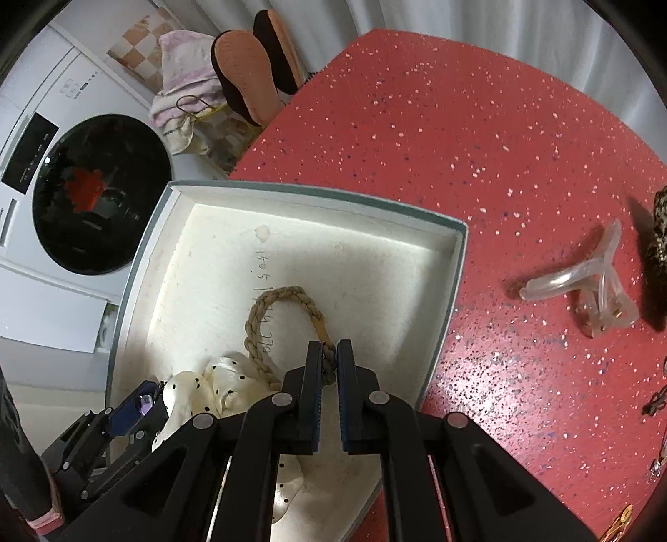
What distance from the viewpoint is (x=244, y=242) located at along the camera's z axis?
164 millimetres

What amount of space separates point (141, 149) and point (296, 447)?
840mm

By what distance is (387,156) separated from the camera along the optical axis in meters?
0.154

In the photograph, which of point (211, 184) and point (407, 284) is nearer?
point (407, 284)

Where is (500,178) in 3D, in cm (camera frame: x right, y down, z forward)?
(11.2, -6.9, 12.7)

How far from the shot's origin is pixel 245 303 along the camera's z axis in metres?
0.153

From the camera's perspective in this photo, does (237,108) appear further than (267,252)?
Yes

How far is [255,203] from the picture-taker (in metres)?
0.154

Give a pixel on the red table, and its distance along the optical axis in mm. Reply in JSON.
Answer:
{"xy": [459, 104], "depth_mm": 148}

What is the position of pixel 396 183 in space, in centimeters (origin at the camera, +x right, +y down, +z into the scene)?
(4.3, -6.3, 14.7)

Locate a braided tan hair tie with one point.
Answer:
(284, 317)

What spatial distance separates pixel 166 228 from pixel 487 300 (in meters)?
0.231

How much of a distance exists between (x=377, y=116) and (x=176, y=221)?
184mm

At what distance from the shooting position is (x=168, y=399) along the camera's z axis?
0.336 ft

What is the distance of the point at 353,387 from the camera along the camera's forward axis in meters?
0.083

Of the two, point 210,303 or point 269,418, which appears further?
point 210,303

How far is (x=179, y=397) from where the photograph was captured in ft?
0.330

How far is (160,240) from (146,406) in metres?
0.129

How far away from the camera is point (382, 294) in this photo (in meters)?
0.131
